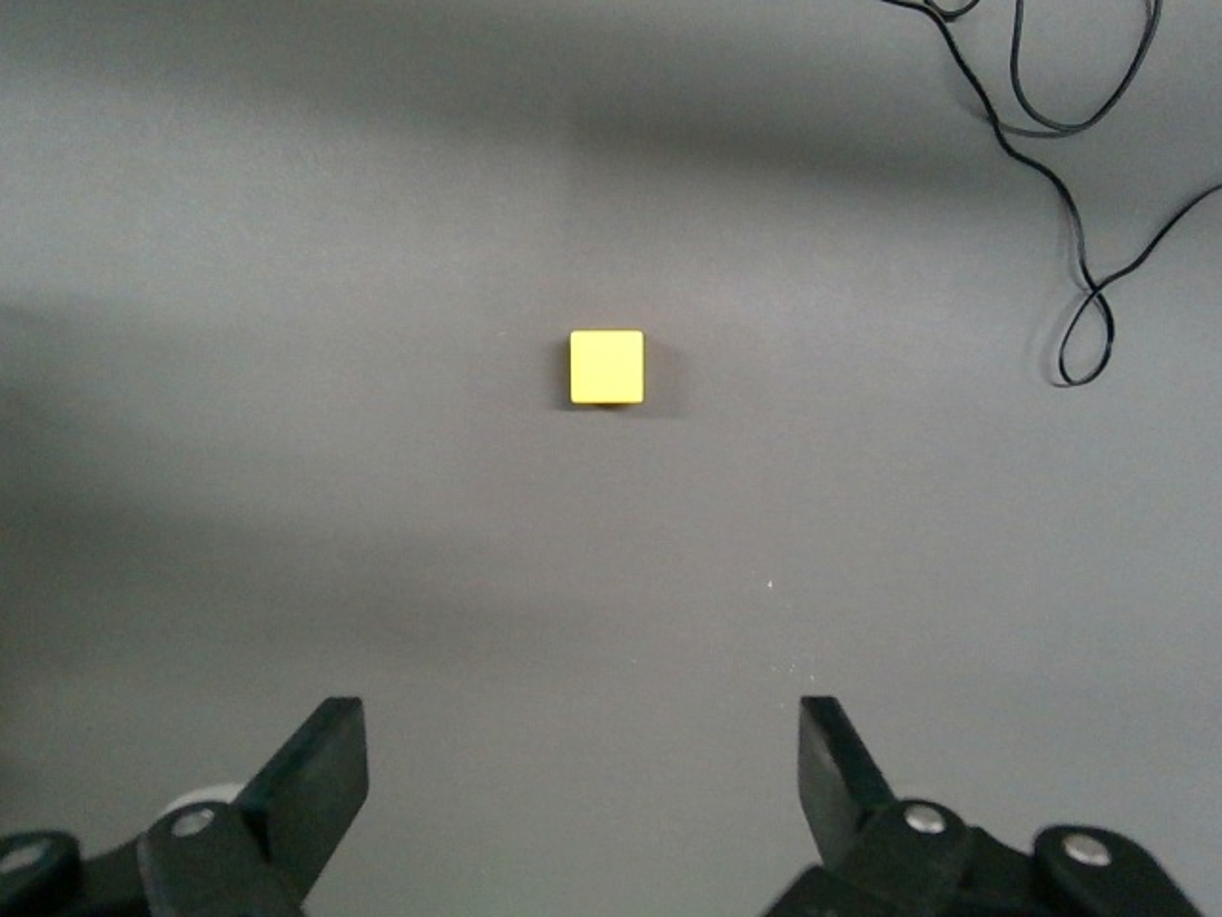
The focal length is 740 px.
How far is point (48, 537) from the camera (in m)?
0.591
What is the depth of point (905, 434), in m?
0.571
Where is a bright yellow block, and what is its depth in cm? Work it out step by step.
Position in the image: (604, 358)
Endpoints: (608, 331), (608, 404)
Size in the image = 404 - 331 = 73 px
Actual size ≈ 5.1 cm
Distance = focal length × actual size / size in the image = 740 × 5.1 / 73 = 51.7 cm
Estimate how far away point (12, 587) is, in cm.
59.7
